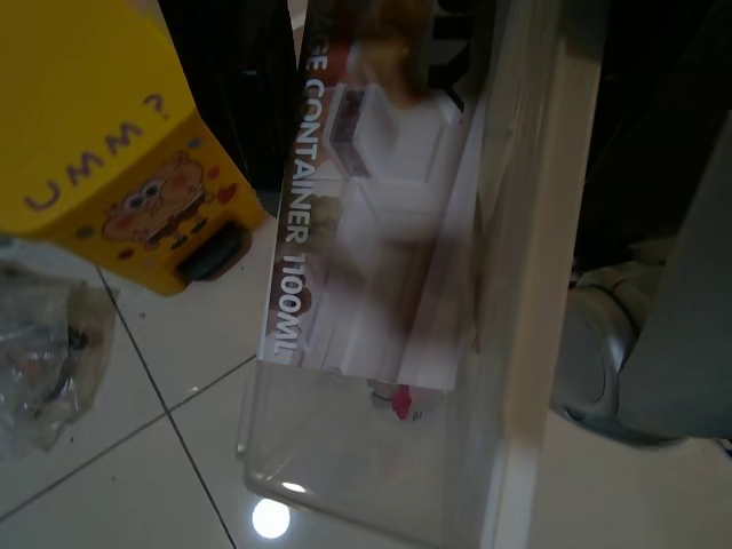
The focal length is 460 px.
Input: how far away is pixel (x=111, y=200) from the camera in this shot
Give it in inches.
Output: Around 16.9 inches.
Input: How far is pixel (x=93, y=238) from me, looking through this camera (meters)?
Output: Around 0.447 meters.
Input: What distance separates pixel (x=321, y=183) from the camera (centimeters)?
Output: Around 9.2 centimeters.
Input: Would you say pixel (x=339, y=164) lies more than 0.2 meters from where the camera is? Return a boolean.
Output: False
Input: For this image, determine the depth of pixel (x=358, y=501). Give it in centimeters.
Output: Around 11.4 centimeters.
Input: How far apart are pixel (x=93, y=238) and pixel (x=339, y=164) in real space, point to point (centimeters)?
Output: Around 44.0 centimeters.
